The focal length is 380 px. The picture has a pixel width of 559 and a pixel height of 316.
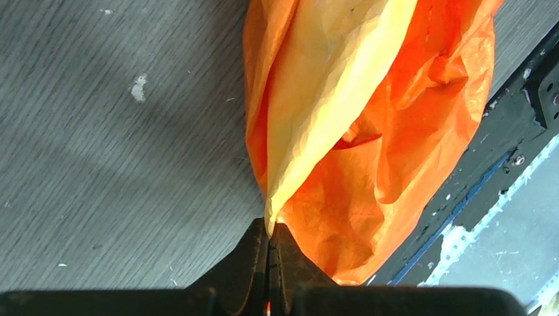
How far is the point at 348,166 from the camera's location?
0.145 meters

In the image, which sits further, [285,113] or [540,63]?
[540,63]

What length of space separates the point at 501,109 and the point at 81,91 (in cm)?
26.8

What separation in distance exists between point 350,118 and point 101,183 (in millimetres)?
101

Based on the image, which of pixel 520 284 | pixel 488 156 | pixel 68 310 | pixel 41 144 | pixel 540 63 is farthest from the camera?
pixel 520 284

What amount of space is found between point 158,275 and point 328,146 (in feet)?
0.401

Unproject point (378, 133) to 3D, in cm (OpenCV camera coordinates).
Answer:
(3.9, -0.9, 15.0)

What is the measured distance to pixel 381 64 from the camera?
109 mm

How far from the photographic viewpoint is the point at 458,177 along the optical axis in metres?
0.290

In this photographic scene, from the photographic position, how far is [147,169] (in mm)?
157

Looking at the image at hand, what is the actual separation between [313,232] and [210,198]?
0.054m

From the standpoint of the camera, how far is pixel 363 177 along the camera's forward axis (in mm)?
145

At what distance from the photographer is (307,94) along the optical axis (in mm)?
111

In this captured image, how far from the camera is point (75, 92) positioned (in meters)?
0.130

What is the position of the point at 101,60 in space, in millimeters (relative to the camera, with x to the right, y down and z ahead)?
(-61, -33, 130)

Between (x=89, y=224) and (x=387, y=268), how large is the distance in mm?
227

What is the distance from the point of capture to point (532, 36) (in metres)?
0.253

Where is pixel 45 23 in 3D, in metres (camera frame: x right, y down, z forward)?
(-0.072, -0.041, 0.117)

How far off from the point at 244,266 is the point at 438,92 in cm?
10.7

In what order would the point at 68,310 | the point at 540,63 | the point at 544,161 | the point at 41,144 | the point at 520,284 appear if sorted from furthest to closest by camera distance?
the point at 520,284 → the point at 544,161 → the point at 540,63 → the point at 41,144 → the point at 68,310

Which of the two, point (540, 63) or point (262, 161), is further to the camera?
point (540, 63)

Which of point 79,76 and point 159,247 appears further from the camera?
point 159,247

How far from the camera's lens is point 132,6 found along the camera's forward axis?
0.418ft
